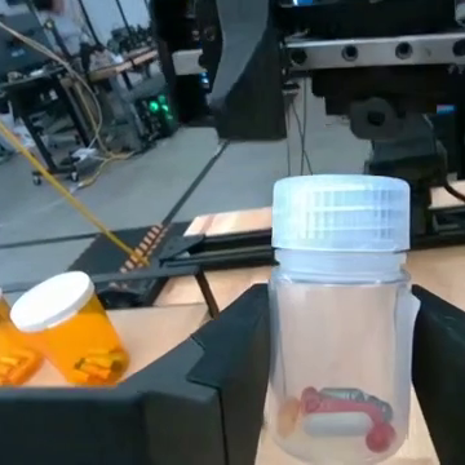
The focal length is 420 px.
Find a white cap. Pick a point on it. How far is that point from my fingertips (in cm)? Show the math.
Where the fingertips would meet: at (334, 309), depth ≈ 11.0 cm
White cap: at (339, 213), depth ≈ 9.2 cm
Forward = object depth - fingertip depth = 9.2 - 11.0 = -1.8 cm
Right of the fingertips ≈ -0.1 cm
Down from the fingertips ≈ -2.4 cm
Distance = √(forward² + right² + down²) = √((-1.8)² + (-0.1)² + (-2.4)²) = 3.0 cm
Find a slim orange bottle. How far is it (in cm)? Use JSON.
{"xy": [57, 314], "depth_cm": 22.7}
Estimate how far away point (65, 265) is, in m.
2.543
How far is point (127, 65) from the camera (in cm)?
437.4
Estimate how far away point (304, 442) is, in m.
0.093
